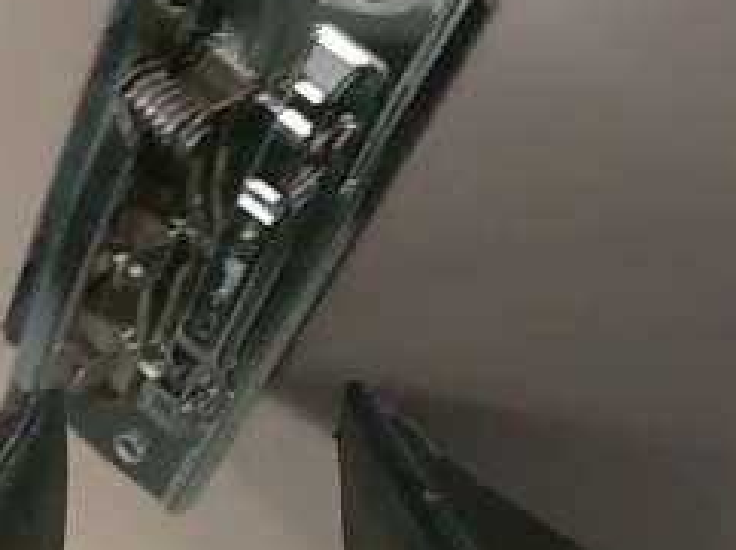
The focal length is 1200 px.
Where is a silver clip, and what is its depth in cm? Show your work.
Position in the image: (247, 168)
Edge pixels: (85, 85), (352, 243)
Apparent size = √((352 − 85)² + (243 − 85)²) = 310 px
Real size ≈ 3.6 cm
Depth = focal length × real size ÷ apparent size = 1200 × 3.6 ÷ 310 = 13.9 cm
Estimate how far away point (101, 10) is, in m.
0.145
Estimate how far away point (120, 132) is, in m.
0.139
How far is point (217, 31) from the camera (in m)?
0.135
